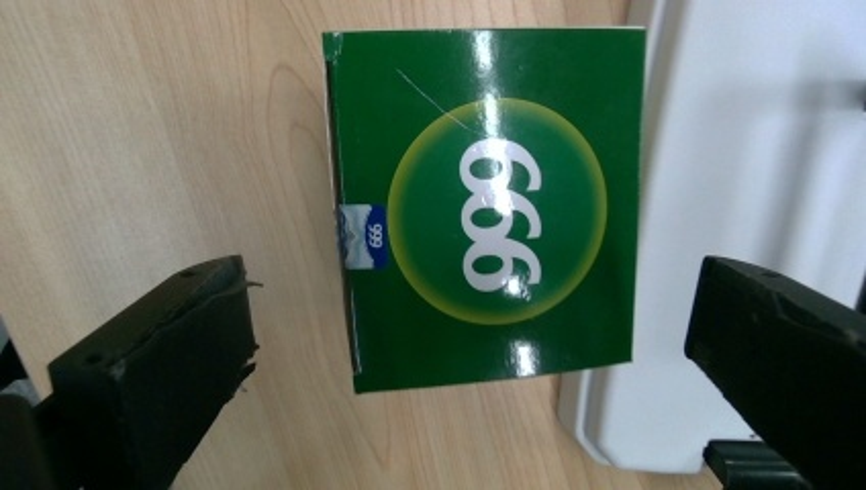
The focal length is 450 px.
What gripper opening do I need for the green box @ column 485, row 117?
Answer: 7.3 centimetres
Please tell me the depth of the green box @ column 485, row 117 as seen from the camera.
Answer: 10.0 centimetres
